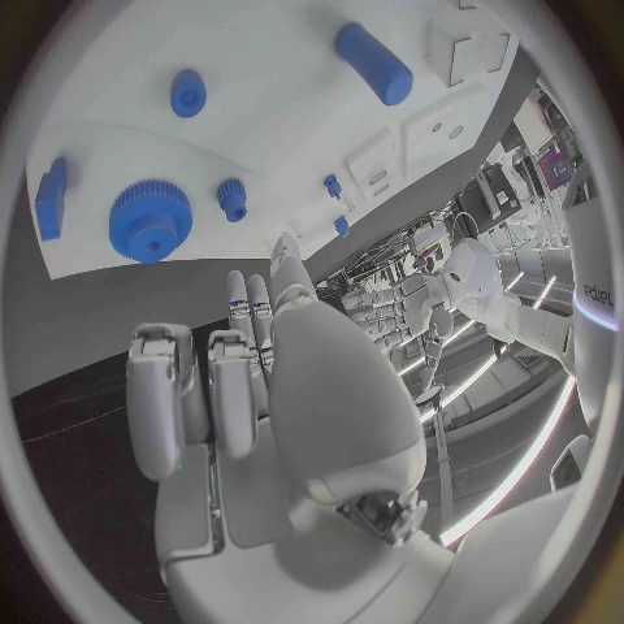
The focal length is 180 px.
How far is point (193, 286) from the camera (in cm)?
22.5
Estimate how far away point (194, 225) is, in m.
0.127
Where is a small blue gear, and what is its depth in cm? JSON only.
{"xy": [234, 195], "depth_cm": 11.0}
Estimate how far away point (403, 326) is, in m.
0.320
